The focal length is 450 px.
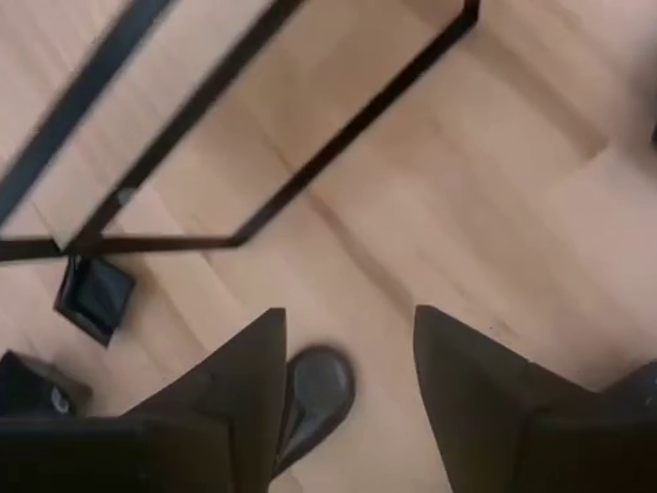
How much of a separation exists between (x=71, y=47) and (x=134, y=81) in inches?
1.22

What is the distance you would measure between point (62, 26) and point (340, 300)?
0.200 m

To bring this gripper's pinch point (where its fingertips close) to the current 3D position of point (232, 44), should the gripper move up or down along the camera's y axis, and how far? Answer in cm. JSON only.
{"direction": "up", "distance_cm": 8.1}

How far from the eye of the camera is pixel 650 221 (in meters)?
0.233

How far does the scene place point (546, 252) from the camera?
0.248 meters

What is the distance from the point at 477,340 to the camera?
86 mm

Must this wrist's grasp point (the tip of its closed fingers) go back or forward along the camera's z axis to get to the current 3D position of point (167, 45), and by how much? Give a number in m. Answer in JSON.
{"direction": "forward", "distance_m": 0.033}

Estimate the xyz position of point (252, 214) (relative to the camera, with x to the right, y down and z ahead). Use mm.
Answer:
(-51, -22, 297)

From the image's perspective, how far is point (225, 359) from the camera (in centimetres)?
7.3

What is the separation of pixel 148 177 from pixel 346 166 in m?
0.146

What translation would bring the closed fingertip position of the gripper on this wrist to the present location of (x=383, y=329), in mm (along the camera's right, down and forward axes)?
(28, 32, 167)

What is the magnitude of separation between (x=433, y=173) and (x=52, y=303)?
1.050ft

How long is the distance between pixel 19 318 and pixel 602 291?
0.437 m

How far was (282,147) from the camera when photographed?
0.950 feet

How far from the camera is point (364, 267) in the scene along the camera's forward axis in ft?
0.913

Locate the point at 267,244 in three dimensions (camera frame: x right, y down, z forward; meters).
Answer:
(-0.041, -0.001, 0.297)

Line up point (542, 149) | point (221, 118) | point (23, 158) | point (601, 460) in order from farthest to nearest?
1. point (221, 118)
2. point (542, 149)
3. point (23, 158)
4. point (601, 460)

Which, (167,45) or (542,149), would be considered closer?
(167,45)

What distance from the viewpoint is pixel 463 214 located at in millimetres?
260

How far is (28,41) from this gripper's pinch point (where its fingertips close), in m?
0.160

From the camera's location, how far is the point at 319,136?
0.282 meters

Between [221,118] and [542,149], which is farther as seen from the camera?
[221,118]

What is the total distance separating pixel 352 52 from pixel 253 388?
250mm

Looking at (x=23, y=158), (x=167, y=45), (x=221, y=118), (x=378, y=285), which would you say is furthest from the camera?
(x=221, y=118)

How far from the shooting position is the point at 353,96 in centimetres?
27.4

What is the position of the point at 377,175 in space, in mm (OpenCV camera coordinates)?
(29, -43, 273)

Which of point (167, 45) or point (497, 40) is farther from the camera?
point (497, 40)
